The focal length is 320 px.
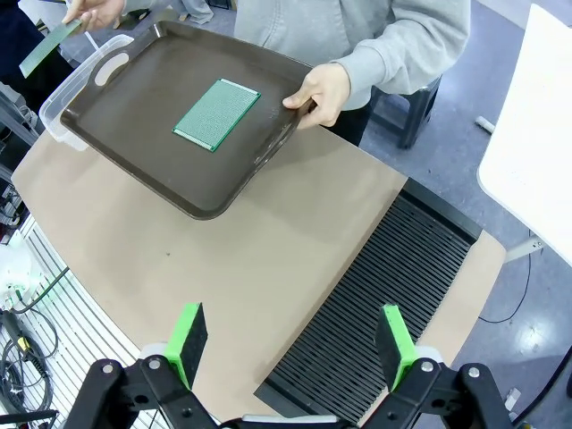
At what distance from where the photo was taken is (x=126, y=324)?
572 millimetres

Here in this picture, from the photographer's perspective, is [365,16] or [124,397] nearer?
[124,397]

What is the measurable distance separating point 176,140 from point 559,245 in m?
0.824

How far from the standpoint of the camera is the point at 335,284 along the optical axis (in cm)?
57.6

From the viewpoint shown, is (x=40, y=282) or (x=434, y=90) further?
(x=434, y=90)

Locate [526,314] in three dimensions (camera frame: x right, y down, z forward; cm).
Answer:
(123.8, 48.0, 128.6)

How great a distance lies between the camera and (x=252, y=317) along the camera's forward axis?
1.856 ft

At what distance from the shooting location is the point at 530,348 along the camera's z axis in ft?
4.026

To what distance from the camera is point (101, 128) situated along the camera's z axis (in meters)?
0.467

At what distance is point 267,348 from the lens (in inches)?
21.52

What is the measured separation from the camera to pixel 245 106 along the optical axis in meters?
0.466

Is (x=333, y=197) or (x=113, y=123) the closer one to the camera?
(x=113, y=123)

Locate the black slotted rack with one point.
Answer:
(385, 303)

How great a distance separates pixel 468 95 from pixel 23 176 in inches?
90.29

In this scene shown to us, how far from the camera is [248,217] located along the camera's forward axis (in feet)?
2.056

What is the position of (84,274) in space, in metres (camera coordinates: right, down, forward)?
(-0.446, 0.119, 0.610)

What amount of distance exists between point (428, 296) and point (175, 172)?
18.70 inches
